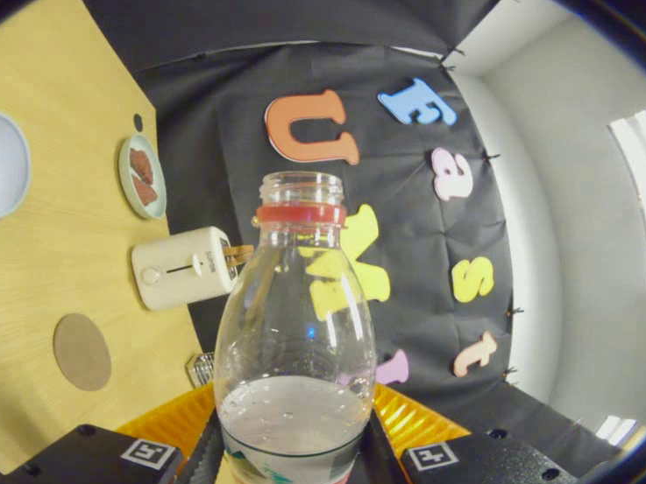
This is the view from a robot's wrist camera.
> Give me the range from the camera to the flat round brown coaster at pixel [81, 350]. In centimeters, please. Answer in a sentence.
In camera coordinates, the flat round brown coaster at pixel [81, 350] has a depth of 20.5 centimeters.
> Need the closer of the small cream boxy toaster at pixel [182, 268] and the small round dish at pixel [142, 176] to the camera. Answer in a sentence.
Measured from the camera, the closer of the small cream boxy toaster at pixel [182, 268] and the small round dish at pixel [142, 176] is the small cream boxy toaster.
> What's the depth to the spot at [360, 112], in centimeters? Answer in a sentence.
From the viewpoint of this photo, the spot at [360, 112] is 96.8 centimeters away.
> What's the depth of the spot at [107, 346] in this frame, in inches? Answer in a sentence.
Relative to the camera, the spot at [107, 346] sits at a depth of 10.3 inches.
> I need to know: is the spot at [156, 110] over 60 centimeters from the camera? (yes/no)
yes
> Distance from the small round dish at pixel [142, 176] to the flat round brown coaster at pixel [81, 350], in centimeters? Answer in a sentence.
The flat round brown coaster at pixel [81, 350] and the small round dish at pixel [142, 176] sit about 46.2 centimeters from each other.
